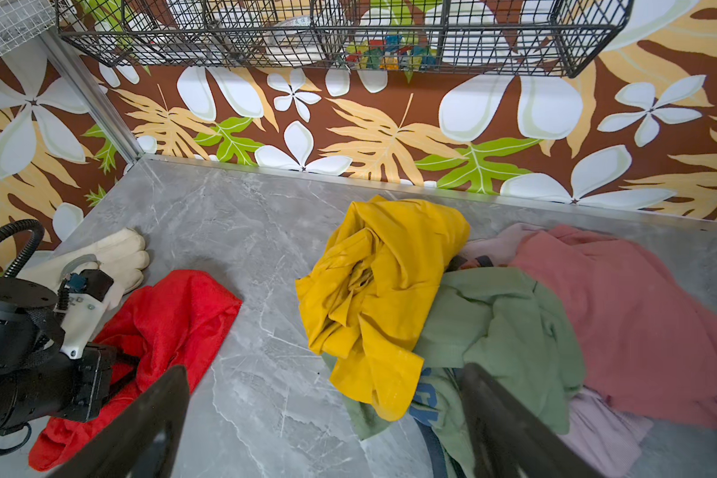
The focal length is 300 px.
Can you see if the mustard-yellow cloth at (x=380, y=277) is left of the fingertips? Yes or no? no
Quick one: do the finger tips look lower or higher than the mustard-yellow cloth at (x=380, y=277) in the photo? lower
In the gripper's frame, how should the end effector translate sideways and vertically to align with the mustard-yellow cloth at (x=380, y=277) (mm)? 69 millimeters to the right, 126 millimeters down
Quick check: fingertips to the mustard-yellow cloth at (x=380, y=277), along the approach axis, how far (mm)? roughly 206 millimeters
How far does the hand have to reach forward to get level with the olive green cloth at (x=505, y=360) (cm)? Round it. roughly 13 centimeters
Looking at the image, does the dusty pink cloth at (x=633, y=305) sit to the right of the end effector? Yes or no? yes
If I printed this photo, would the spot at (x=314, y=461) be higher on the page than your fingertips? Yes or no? no
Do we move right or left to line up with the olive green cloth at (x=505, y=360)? right
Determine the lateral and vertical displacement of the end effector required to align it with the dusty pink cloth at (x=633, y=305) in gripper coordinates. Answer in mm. 338 millimeters to the right, 140 millimeters down
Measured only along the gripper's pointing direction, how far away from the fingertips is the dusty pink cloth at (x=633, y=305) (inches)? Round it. roughly 7 inches
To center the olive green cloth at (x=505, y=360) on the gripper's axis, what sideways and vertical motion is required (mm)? 175 millimeters to the right, 156 millimeters down
